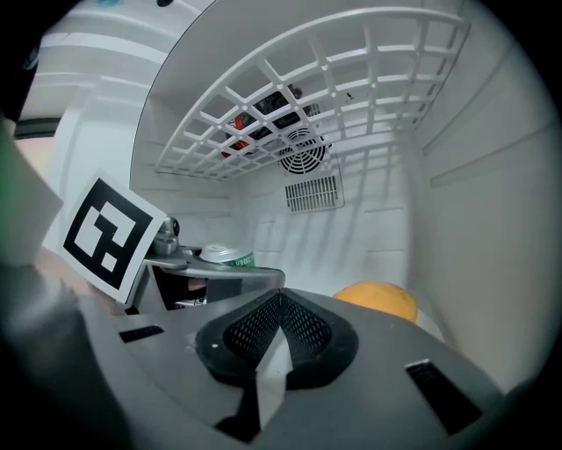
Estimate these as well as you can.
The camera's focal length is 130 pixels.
(1) What's the depth to the orange fruit (cm)? Number only. Not visible? Then just say not visible.
Solution: 9.1
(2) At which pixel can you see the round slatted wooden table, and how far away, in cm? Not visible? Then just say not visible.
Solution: not visible
